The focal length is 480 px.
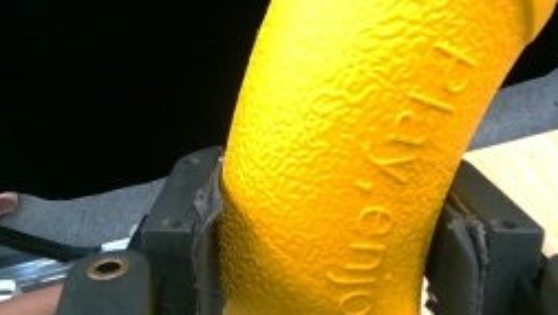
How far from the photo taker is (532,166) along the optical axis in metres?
0.50

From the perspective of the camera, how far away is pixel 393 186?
0.07m

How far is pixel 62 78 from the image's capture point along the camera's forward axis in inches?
48.81

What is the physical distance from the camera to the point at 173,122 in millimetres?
1356

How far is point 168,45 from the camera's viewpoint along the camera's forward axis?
1.19 metres

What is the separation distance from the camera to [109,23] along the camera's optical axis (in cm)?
114.2

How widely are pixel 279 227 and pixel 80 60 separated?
1.26m

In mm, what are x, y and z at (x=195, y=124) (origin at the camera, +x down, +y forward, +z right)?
(-94, 1362, -237)

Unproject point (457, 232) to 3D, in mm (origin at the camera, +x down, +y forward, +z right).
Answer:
(12, 75, 28)

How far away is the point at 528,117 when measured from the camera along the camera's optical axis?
4.586 feet

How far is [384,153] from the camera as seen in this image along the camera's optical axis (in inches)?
2.68

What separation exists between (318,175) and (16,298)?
0.43 m

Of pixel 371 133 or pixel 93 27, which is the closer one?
pixel 371 133

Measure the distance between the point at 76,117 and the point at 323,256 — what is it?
1.38m

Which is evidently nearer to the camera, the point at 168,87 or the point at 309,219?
the point at 309,219

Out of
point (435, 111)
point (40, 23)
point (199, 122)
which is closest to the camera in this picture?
point (435, 111)

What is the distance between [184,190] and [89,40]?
1.21 metres

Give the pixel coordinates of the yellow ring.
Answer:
(365,181)
